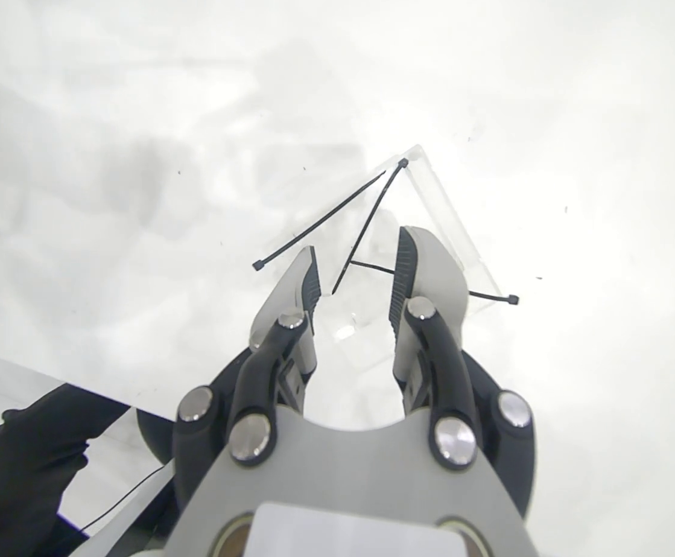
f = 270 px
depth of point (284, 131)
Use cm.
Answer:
approximately 15.7 centimetres
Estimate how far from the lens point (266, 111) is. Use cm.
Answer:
approximately 15.4 centimetres
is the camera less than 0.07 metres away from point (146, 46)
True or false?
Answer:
false
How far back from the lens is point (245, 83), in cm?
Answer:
approximately 14.9 centimetres
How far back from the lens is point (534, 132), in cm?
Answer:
approximately 14.4 centimetres
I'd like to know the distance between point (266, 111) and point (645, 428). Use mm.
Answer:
approximately 371 millimetres
